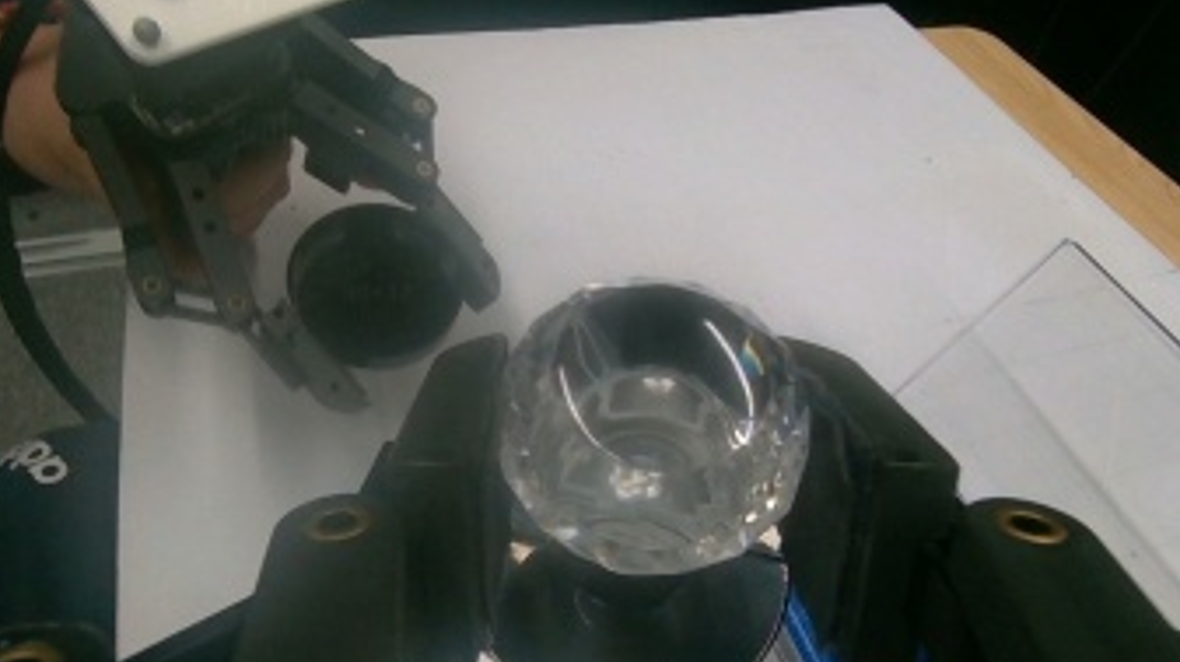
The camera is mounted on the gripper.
Camera distance of the stamp? I need it in cm.
8.8 centimeters
Am I right that the cap is wider than 4 centimeters? (Y/N)
Y
